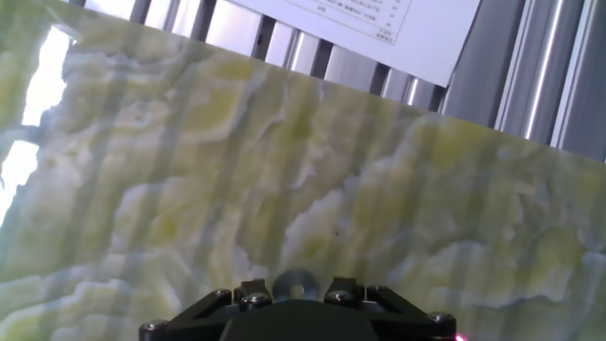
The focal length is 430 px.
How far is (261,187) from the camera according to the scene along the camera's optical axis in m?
0.271

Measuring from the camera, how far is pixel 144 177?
0.269 metres

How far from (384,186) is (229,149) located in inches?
3.99

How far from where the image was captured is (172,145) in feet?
0.886

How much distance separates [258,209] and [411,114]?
0.115 m

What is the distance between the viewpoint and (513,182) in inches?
10.89

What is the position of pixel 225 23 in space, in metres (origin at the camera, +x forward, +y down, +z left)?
(0.275, -0.094, 0.050)

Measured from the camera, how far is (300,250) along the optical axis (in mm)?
271

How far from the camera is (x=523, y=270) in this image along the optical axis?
0.901 feet

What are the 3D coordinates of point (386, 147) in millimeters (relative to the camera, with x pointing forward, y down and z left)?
(275, -15, -53)

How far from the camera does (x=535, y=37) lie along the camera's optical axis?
283 millimetres

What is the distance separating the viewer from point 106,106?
0.883ft

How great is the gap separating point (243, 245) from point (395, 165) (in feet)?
0.357

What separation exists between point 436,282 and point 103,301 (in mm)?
206

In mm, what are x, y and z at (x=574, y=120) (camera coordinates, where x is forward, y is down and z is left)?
(282, -33, -178)

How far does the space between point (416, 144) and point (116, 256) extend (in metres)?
0.200

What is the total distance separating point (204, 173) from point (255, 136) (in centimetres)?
4.0

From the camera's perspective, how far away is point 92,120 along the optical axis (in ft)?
0.881
